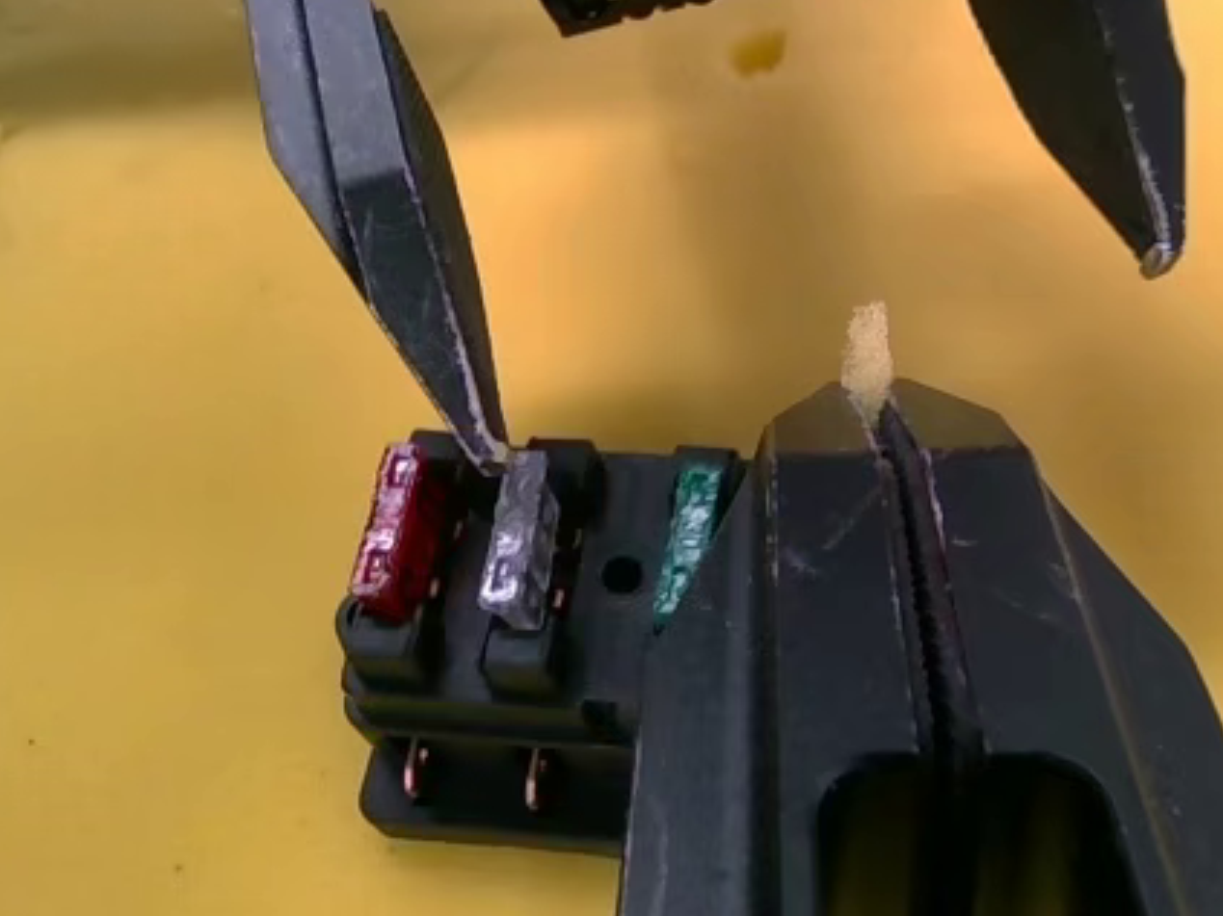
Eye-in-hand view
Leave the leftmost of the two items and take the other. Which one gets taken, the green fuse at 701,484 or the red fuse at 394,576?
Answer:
the green fuse
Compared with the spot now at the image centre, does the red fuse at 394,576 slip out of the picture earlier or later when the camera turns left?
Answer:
later
